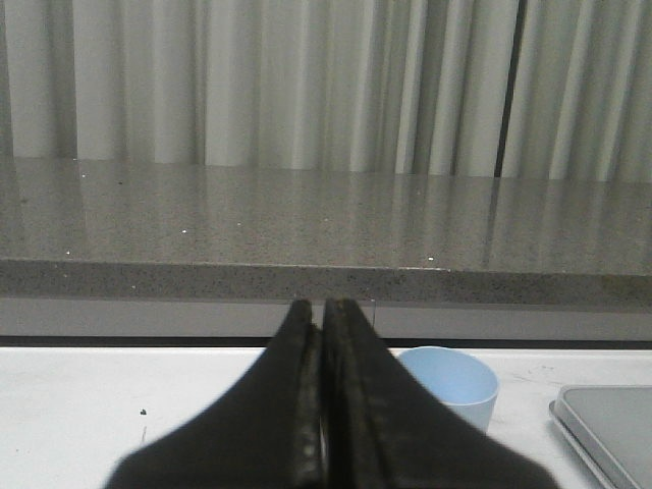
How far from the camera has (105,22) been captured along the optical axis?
3.199 ft

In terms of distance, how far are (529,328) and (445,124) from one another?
1.988ft

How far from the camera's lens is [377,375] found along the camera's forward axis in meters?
0.083

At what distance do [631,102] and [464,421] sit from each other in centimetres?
133.5

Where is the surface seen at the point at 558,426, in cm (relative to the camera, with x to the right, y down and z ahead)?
(19.3, 17.0, 41.9)

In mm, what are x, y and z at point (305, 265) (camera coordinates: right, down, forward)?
(-23, 47, 535)

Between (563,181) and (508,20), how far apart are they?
1.259 ft

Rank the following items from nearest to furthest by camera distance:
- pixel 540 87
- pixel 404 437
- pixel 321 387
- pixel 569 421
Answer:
pixel 404 437, pixel 321 387, pixel 569 421, pixel 540 87

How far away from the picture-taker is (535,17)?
108.8cm

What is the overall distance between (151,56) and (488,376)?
2.966 ft

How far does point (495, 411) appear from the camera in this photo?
464 millimetres

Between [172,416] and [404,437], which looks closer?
[404,437]

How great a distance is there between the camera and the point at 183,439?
6.4cm

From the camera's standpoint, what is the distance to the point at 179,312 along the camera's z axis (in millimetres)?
540

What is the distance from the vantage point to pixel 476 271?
547mm

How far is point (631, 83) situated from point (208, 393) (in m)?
1.146

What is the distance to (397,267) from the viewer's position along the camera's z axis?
54.3 cm

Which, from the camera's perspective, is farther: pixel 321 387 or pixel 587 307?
pixel 587 307

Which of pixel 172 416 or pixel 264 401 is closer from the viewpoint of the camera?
pixel 264 401

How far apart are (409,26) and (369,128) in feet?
0.683

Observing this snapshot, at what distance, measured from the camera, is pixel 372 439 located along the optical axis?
6.7 cm

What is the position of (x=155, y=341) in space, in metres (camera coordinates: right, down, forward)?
(-0.188, 0.131, 0.550)

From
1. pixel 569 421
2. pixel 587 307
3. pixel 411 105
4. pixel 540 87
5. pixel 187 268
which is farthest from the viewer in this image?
pixel 540 87
